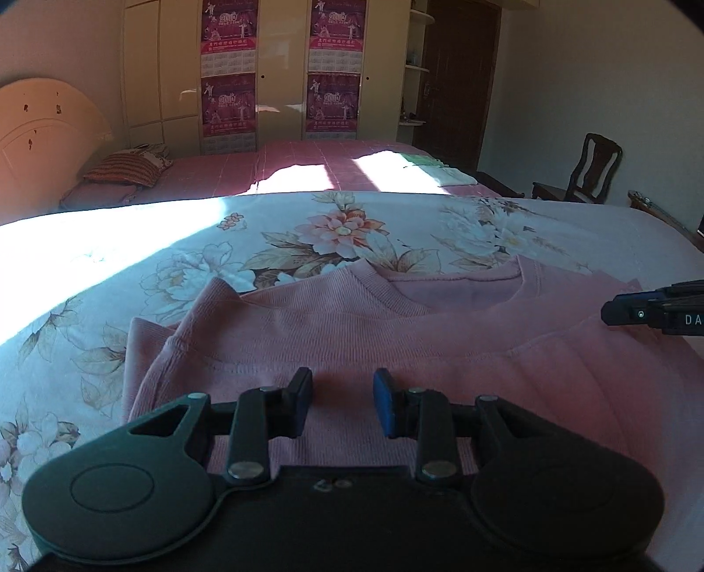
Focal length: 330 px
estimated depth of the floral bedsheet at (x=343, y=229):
0.35m.
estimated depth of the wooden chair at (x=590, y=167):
1.89m.
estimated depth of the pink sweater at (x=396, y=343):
0.21m.
